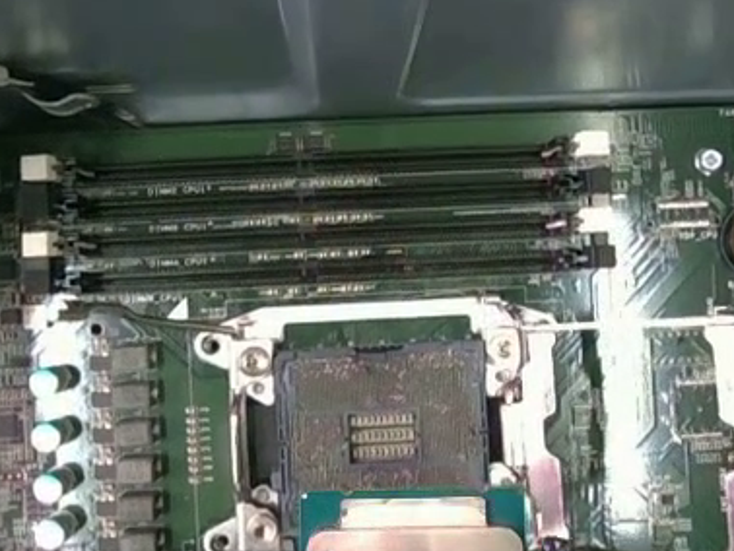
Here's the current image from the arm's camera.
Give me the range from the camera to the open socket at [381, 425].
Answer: 22 centimeters
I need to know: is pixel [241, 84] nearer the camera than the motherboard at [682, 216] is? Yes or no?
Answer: yes
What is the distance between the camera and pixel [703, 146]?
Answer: 23 centimeters
